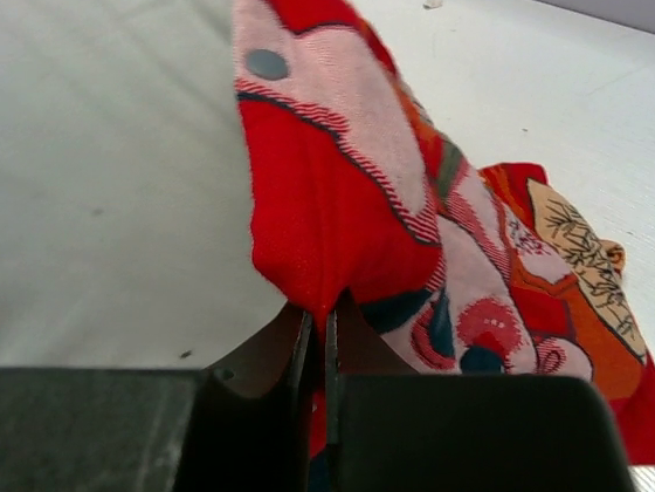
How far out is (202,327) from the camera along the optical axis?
1.409ft

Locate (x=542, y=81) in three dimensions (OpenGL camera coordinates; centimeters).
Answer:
(24.3, 18.6, -50.2)

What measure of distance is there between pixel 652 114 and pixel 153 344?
0.528m

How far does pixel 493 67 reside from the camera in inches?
21.17

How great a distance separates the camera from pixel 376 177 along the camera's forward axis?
14.2 centimetres

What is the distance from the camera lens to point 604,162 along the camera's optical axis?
433 mm

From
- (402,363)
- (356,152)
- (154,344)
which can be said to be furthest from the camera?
(154,344)

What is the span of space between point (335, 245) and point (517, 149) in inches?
16.30

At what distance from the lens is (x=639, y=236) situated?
15.38 inches

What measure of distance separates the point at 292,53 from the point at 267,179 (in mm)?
47

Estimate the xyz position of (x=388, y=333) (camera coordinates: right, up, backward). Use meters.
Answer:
(0.020, -0.028, -0.147)

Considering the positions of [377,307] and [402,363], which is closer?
[402,363]

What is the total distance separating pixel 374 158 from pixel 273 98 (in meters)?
0.036

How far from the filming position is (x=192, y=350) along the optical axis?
1.389ft

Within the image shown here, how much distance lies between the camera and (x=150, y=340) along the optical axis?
16.72 inches

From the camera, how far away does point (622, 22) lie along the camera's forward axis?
49.2 centimetres

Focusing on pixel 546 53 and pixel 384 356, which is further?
pixel 546 53

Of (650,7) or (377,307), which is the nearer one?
(377,307)

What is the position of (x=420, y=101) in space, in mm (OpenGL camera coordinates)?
(115, 179, -559)

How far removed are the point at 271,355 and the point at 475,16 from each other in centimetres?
62.9

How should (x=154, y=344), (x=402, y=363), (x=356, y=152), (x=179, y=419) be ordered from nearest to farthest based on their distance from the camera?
(x=179, y=419)
(x=402, y=363)
(x=356, y=152)
(x=154, y=344)

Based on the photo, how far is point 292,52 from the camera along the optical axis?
149 millimetres
